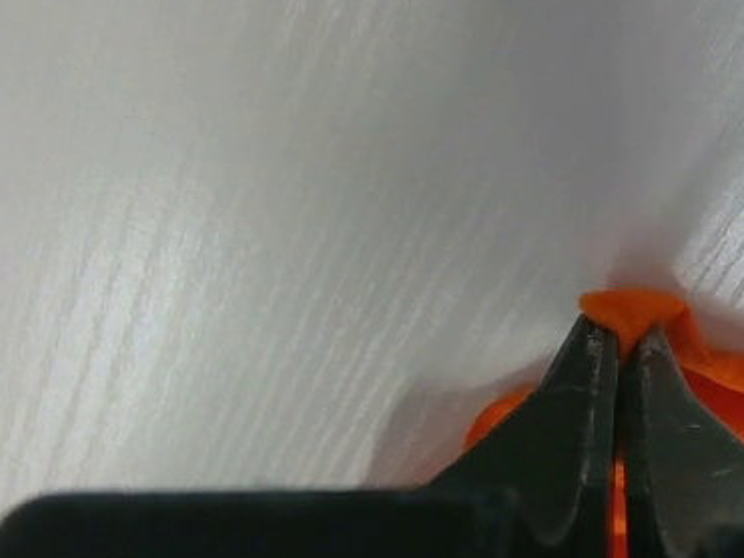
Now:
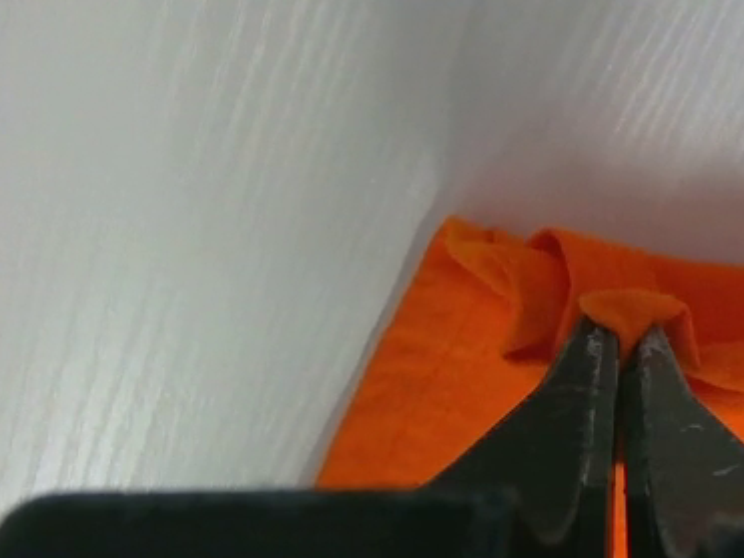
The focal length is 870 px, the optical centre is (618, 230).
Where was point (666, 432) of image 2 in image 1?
on the gripper
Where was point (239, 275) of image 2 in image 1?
hidden
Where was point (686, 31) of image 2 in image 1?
hidden
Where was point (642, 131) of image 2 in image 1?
hidden
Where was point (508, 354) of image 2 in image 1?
out of view
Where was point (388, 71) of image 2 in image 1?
[318, 383]
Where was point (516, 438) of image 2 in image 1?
on the gripper
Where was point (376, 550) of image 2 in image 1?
on the gripper
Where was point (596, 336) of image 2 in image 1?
on the gripper
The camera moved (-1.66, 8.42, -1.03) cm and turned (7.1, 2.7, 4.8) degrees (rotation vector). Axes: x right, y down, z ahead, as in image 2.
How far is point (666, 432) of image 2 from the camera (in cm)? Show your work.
Same point in image 1: it moves with the camera, so can't triangulate
Depth by eye: about 9.5 cm
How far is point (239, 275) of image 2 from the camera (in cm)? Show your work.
Same point in image 1: hidden, so can't triangulate
Depth by eye: about 18.4 cm
